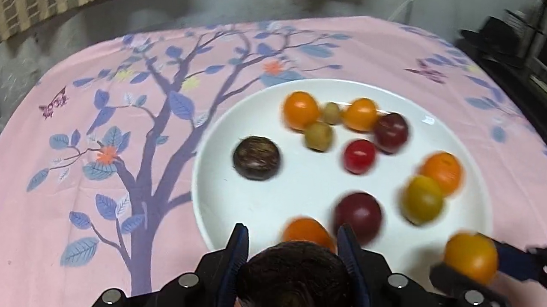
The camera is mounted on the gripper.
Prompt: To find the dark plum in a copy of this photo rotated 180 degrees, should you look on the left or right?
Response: Left

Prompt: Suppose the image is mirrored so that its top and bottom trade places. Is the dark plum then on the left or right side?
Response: Right

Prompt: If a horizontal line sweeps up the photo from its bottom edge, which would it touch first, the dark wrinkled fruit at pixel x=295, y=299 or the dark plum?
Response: The dark wrinkled fruit

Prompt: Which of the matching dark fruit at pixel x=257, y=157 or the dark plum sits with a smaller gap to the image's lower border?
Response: The dark plum

